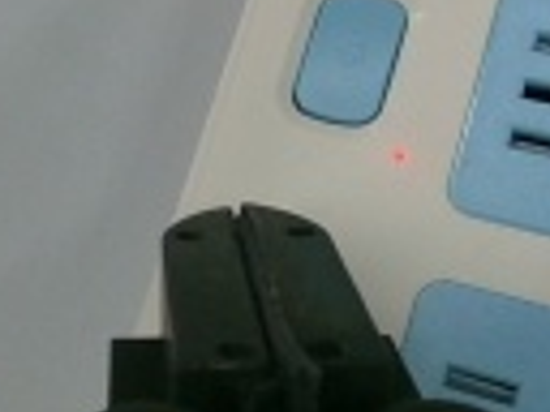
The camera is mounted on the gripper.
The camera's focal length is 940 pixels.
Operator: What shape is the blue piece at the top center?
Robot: It is a rectangle with rounded corners.
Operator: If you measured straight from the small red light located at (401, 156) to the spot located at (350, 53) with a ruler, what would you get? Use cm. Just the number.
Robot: 1.5
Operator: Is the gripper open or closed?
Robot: Closed
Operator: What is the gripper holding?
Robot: The gripper doesn't appear to be holding anything.
